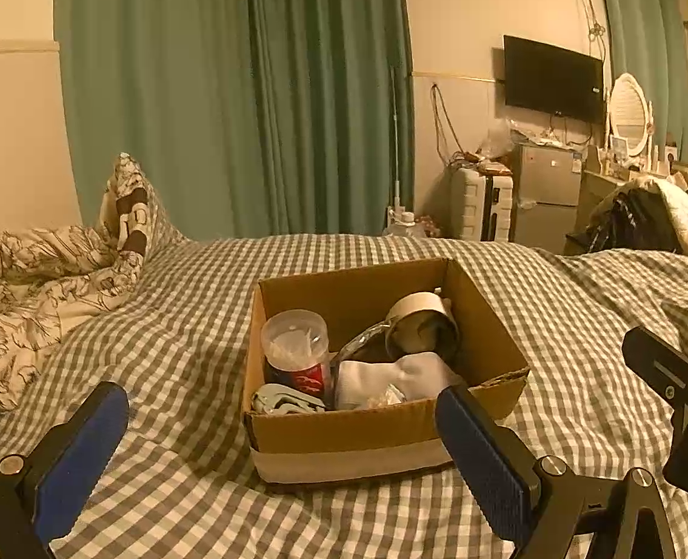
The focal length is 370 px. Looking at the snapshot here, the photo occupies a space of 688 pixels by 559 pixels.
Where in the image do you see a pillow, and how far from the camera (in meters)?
[130,205], 0.533 meters

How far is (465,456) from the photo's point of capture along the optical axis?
0.306 feet

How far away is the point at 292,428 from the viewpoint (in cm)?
23.6

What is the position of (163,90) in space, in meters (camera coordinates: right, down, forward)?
(-0.589, -0.654, 1.050)

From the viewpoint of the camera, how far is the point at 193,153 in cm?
130.2

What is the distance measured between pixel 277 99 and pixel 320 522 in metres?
2.27

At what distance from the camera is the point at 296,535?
0.780 ft

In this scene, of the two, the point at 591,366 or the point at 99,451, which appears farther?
the point at 591,366

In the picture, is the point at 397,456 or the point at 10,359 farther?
the point at 10,359

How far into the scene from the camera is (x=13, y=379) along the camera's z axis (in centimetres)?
31.1

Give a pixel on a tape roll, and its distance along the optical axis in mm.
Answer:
[420, 329], 390 mm

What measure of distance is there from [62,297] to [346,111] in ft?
6.58

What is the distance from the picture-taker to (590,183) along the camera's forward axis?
1.85 metres

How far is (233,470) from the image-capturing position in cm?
28.7

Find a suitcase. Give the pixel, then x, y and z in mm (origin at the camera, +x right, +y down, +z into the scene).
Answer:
[478,208], at (696, -357, 1804)

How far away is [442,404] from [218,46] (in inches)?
72.53

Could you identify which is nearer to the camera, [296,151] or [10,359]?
[10,359]

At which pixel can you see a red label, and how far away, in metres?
(308,381), 0.345 metres

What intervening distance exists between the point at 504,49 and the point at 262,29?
147.9cm

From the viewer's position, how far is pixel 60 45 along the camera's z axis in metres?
0.53

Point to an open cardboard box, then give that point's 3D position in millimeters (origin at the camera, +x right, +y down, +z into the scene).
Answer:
(351, 432), at (8, 106, 245)

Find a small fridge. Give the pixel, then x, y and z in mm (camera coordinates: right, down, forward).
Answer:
[542, 196], at (1080, -435, 1773)

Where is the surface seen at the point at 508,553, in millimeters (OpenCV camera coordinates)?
(137, 205, 209)
